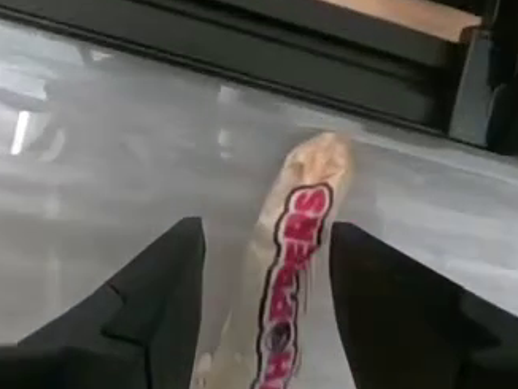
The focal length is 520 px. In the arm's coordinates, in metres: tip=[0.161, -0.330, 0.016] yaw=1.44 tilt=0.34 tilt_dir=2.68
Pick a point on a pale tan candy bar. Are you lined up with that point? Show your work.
Pale tan candy bar: pixel (280, 292)
Spot straight below the gripper: (257, 224)
Error right in the image ≈ 0.005 m
Error up in the image ≈ -0.015 m
Image right, in the arm's axes = (cos(yaw), sin(yaw)) = (cos(1.44), sin(1.44)) = (0.130, 0.991)
Image up, in the arm's axes = (-sin(yaw), cos(yaw)) = (-0.991, 0.130)
Move = error right × image right + error up × image up = 0.005 × (0.130, 0.991) + (-0.015) × (-0.991, 0.130) = (0.016, 0.003) m
New position = tip + move = (0.161, -0.330) + (0.016, 0.003) = (0.177, -0.327) m
Length of the move = √(0.016² + 0.003²) = 0.016 m
Lined up (within 0.02 m)? 0.016 < 0.02, so yes
